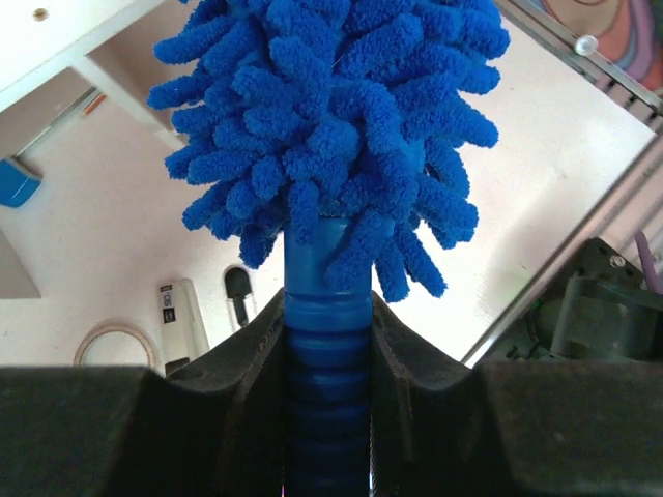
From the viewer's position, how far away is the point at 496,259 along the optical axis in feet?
1.450

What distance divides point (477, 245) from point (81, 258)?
1.466 ft

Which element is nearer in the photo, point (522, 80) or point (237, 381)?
point (237, 381)

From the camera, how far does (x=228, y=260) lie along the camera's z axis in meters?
0.455

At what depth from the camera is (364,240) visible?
3.98 inches

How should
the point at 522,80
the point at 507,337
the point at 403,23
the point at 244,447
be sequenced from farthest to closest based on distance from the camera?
the point at 522,80, the point at 507,337, the point at 403,23, the point at 244,447

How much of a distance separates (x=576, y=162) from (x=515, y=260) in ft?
0.431

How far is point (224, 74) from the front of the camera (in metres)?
0.100

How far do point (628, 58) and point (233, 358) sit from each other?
58.8 cm

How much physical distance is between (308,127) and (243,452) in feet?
0.229

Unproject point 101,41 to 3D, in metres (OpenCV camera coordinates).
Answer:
(-0.131, -0.117, 0.229)

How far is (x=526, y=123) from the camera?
456 millimetres

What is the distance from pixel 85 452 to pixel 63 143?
558 millimetres

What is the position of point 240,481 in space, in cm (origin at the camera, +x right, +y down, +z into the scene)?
(-1.5, 3.8, 6.6)

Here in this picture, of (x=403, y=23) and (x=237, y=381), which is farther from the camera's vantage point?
(x=403, y=23)

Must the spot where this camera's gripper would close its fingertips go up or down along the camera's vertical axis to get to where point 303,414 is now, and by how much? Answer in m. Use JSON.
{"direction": "down", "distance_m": 0.026}

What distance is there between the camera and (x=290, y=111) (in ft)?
0.313

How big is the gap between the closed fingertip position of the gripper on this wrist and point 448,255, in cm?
32.2

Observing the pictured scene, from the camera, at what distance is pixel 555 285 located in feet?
1.412

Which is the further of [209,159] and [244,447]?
[209,159]

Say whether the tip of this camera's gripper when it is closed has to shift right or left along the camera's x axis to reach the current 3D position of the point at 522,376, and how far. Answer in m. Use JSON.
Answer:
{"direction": "right", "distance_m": 0.018}

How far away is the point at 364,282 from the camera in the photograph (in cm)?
10.8

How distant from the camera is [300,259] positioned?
0.348 feet

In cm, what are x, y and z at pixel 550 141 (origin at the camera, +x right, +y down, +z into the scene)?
(24.5, -12.0, 45.3)

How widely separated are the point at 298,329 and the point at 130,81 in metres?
0.278

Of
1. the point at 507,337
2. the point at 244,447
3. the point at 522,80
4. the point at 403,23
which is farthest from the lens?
the point at 522,80

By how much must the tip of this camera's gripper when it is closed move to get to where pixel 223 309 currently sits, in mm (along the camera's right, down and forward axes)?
(-118, 50, 300)
